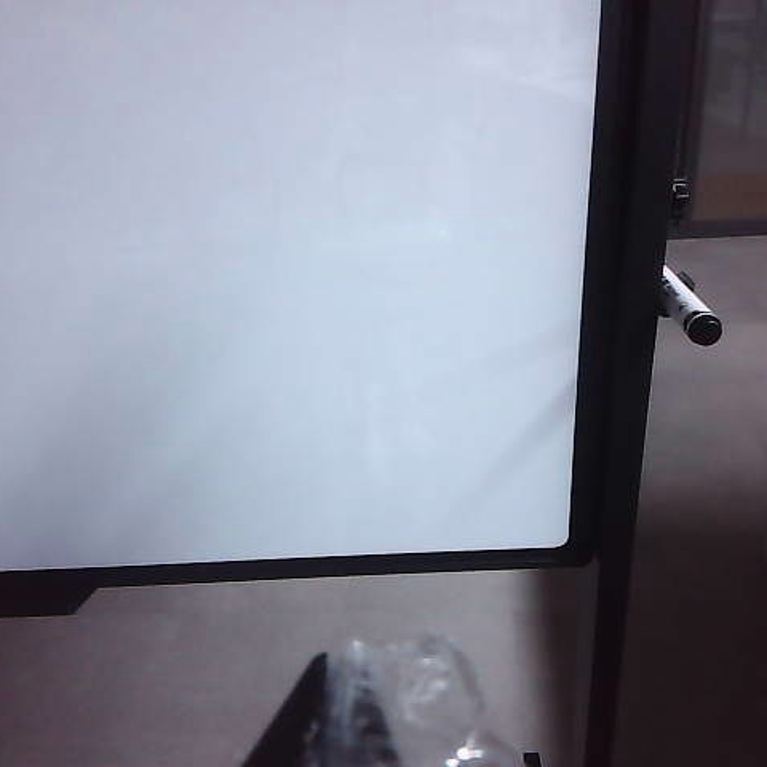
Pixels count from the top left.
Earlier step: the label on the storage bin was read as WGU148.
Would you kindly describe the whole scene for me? A large, blank whiteboard with a dark frame fills much of the view, and a white marker pen with a black end sticks out beside its right edge. Below the board, a dark pointed shape and some shiny, see-through material are partly visible. The background is a dim, greyish-brown surface.
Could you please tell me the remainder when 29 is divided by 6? The remainder is 5.
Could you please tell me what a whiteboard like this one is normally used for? It is normally used for writing or drawing things that can be wiped off afterwards.
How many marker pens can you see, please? There is one marker pen in view.
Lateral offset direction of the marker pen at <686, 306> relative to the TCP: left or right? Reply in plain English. With the gripper as reference, the marker pen at <686, 306> sits to the right.
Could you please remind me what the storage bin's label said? It said WGU148.
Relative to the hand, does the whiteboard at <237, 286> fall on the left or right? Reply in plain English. For alignment with the whiteboard at <237, 286>, the direction of travel is left.
